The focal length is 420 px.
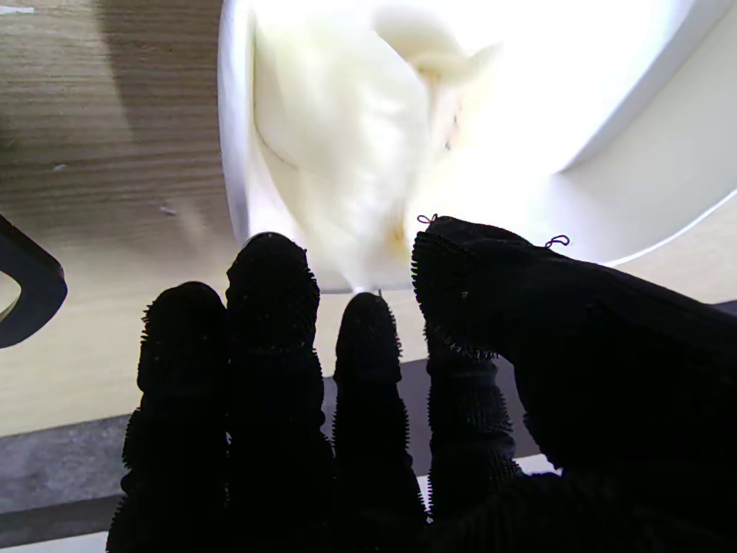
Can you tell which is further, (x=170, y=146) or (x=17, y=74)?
(x=170, y=146)

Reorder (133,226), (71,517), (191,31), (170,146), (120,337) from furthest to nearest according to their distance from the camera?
1. (71,517)
2. (120,337)
3. (133,226)
4. (170,146)
5. (191,31)

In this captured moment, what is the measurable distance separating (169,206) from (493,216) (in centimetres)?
13.3

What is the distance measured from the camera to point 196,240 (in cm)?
19.1

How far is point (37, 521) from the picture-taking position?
0.998 feet

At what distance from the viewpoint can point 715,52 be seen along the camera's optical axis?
13.6 cm

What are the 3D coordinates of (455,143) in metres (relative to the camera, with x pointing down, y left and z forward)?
(-0.051, -0.033, 0.158)

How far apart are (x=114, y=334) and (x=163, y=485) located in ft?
0.608

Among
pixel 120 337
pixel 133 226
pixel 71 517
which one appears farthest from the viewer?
pixel 71 517

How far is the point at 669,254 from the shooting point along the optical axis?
0.316m

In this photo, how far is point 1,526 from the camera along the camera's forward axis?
11.89 inches

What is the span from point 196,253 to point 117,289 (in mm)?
47

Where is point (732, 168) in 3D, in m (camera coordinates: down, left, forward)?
(-0.038, -0.128, 0.140)

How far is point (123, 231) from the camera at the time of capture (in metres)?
0.177

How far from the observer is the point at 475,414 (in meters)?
0.122

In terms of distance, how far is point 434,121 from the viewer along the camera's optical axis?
14.5 centimetres

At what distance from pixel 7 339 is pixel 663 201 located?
10.10 inches

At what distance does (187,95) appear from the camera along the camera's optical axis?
0.431 feet

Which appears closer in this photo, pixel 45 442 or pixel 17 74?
pixel 17 74

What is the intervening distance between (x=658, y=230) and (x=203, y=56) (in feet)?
0.568

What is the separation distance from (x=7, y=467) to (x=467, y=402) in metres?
0.380

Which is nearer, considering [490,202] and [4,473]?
[490,202]

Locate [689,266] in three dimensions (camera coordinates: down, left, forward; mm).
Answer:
(-8, -277, 345)
